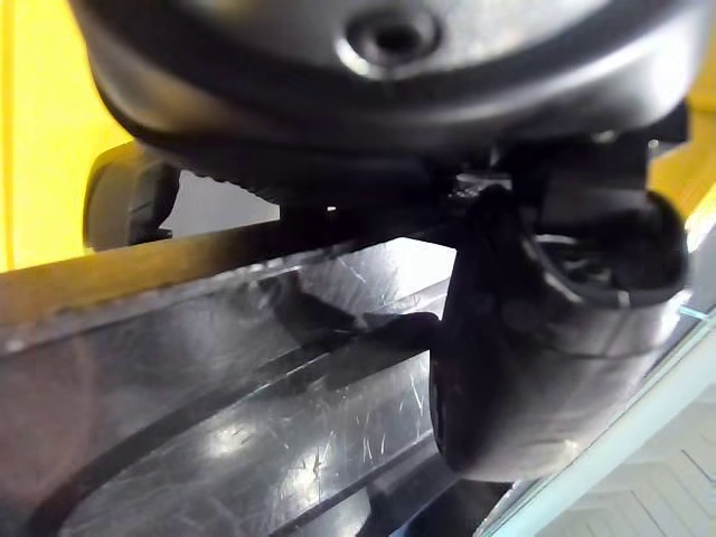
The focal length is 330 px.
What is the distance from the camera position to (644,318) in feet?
0.192

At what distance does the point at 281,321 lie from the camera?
10.3 centimetres

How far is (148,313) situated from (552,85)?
9.1 centimetres

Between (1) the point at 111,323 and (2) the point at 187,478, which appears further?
(2) the point at 187,478

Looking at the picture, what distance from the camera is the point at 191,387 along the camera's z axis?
0.097 metres

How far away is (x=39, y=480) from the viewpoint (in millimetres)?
84

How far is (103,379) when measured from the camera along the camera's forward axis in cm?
8.3

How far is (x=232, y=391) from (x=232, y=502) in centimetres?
7.1

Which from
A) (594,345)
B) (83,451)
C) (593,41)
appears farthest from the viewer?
(83,451)

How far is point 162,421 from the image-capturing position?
9.6 cm

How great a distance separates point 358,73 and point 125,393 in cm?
9.4

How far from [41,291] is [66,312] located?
0.013 meters

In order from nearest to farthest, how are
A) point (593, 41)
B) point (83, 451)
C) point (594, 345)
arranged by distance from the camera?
point (593, 41) < point (594, 345) < point (83, 451)

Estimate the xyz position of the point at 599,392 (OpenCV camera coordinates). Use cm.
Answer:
(4.9, 2.3, 7.3)

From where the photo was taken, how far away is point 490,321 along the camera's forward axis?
0.251ft

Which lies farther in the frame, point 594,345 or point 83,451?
point 83,451

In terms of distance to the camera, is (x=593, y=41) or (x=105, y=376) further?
(x=105, y=376)

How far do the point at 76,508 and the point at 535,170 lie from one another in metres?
0.143

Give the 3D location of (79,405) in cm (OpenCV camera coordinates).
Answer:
(-7.2, 2.9, 8.3)

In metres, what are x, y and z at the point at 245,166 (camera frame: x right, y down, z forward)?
(-0.024, -0.023, 0.062)

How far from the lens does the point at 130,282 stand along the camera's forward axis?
7.5cm

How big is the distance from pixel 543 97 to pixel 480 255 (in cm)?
3.6

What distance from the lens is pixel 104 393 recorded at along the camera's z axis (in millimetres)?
85
